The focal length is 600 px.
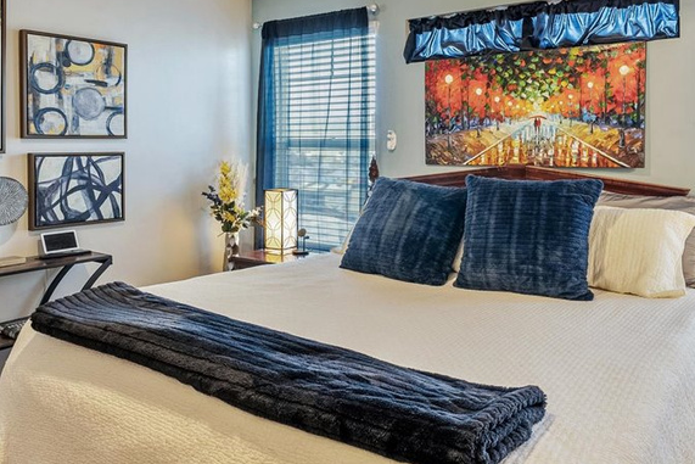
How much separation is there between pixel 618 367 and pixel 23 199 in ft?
9.87

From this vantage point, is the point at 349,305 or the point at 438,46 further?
the point at 438,46

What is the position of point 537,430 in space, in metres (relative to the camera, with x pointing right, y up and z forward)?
(0.39, -0.40, 1.25)

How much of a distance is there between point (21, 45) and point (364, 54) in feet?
6.30

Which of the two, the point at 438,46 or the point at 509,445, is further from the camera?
the point at 438,46

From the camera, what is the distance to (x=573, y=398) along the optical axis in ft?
4.53

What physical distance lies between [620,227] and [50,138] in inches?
119

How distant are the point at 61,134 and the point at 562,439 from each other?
10.7ft

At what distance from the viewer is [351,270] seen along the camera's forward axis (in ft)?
9.56

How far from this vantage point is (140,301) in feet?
7.30

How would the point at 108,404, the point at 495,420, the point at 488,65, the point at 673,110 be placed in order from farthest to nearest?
the point at 488,65 > the point at 673,110 > the point at 108,404 > the point at 495,420

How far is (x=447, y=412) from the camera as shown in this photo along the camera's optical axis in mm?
1205

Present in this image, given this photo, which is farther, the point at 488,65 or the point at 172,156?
the point at 172,156

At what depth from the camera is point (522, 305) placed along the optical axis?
2201 mm

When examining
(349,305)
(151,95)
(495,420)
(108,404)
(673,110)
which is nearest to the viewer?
(495,420)

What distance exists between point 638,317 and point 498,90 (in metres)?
1.68

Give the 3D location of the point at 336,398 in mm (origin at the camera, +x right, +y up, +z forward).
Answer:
(-16, -341, 1305)

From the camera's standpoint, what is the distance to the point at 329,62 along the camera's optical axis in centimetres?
402

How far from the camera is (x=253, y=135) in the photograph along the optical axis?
15.1 feet

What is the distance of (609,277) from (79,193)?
2.92 meters

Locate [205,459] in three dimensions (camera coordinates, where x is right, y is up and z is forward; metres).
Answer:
(-0.29, -0.47, 1.37)

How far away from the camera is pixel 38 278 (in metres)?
3.64

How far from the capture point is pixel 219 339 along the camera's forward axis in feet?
5.70
